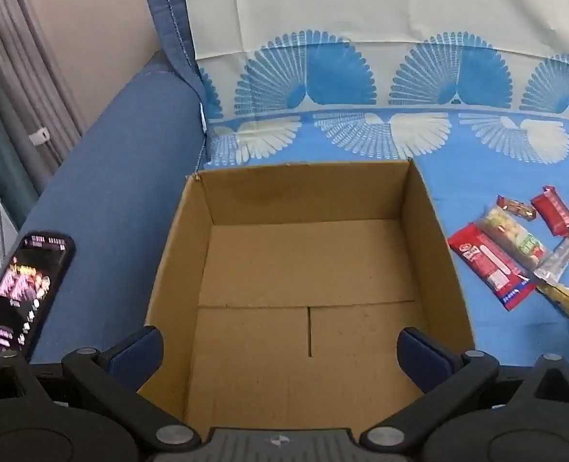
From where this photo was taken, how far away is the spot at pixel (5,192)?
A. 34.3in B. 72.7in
A. 34.3in
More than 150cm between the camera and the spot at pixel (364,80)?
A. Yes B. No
B. No
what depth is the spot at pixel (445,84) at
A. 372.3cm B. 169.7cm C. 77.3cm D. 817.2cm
C. 77.3cm
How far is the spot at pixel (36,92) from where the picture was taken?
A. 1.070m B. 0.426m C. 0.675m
C. 0.675m
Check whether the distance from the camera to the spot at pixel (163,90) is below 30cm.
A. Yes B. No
B. No
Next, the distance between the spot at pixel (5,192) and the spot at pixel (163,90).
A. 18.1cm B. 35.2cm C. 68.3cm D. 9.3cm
C. 68.3cm
